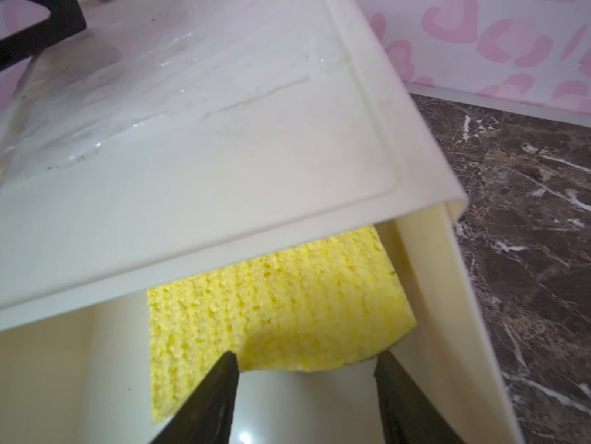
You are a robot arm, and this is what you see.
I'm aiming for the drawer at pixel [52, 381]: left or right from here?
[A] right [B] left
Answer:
[B] left
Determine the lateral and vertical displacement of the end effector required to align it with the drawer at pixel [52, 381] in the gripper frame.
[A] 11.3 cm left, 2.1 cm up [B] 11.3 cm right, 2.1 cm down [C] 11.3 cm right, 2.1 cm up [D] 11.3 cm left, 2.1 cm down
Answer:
[D] 11.3 cm left, 2.1 cm down
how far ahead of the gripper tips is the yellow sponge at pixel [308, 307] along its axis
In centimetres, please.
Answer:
1.4 cm
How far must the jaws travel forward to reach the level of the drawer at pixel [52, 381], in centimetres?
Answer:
0.6 cm
